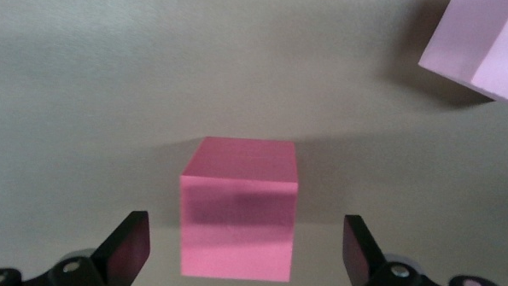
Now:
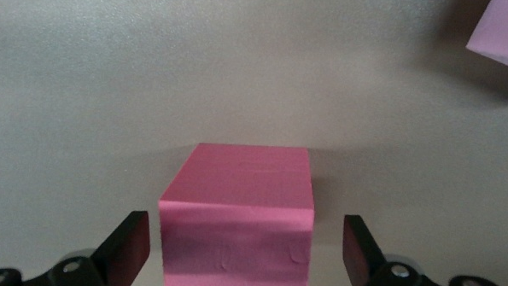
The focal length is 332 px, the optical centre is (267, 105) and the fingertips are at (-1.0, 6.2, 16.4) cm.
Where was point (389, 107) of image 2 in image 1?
[359, 109]
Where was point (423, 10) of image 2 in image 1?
[385, 35]
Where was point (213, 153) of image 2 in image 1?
[218, 144]
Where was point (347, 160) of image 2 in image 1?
[325, 151]
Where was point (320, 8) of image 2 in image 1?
[306, 31]
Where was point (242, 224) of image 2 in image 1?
[244, 194]
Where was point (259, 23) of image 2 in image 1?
[258, 41]
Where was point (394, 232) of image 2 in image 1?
[364, 212]
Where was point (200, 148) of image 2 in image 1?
[207, 140]
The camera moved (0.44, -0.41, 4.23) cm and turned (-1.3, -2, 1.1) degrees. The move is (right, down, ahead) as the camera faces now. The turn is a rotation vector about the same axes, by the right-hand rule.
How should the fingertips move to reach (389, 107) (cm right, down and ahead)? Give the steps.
In image 1: (359, 109)
Lens distortion: small
With the camera's turn undone = (359, 109) rotated by (1.3, 2, -1.1) degrees = (372, 100)
Parallax in x = 372 - 389 = -17 px
Pixels from centre = 372 - 267 = 105 px
Depth = (focal length * move right - pixels from centre * move ahead) / parallax = (332 * 0.44 - 105 * 4.23) / (-17) = (146.08 - 444.15) / (-17) = -298.07 / (-17) = 17.5 cm
Right of the camera = (x - centre x) * depth / focal length = (389 - 267) * 17.5 / 332 = 6.4 cm
Down from the camera = (y - centre y) * depth / focal length = (107 - 105) * 17.5 / 332 = 0.1 cm
Offset = (right, down, depth) - fingertips = (6.4, 0.1, 17.5) - (-1.0, 6.2, 16.4) = (7.4, -6.1, 1.1) cm
Is that point where the fingertips would close? no
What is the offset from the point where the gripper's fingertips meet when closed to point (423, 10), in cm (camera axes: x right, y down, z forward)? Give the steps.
In image 1: (385, 35)
Lens distortion: small
With the camera's turn undone = (385, 35) rotated by (1.3, 2, -1.1) degrees = (397, 24)
Parallax in x = 397 - 423 = -26 px
Pixels from centre = 397 - 267 = 130 px
Depth = (focal length * move right - pixels from centre * move ahead) / parallax = (332 * 0.44 - 130 * 4.23) / (-26) = (146.08 - 549.9) / (-26) = -403.82 / (-26) = 15.5 cm
Right of the camera = (x - centre x) * depth / focal length = (423 - 267) * 15.5 / 332 = 7.3 cm
Down from the camera = (y - centre y) * depth / focal length = (10 - 105) * 15.5 / 332 = -4.4 cm
Offset = (right, down, depth) - fingertips = (7.3, -4.4, 15.5) - (-1.0, 6.2, 16.4) = (8.3, -10.6, -0.9) cm
Is that point where the fingertips would close? no
